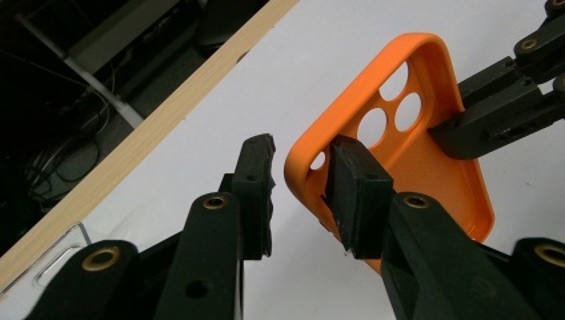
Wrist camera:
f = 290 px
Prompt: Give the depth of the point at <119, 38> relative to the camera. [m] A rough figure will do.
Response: ~1.43 metres.

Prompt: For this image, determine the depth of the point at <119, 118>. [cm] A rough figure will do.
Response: ~157 centimetres.

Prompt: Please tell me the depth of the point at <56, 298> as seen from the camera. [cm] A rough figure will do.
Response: ~5 centimetres.

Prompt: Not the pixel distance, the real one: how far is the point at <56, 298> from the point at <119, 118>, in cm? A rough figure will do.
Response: ~175 centimetres.

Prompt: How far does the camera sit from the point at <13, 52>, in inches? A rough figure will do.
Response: ~53 inches.

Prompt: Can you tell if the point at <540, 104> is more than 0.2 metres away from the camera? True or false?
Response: False.

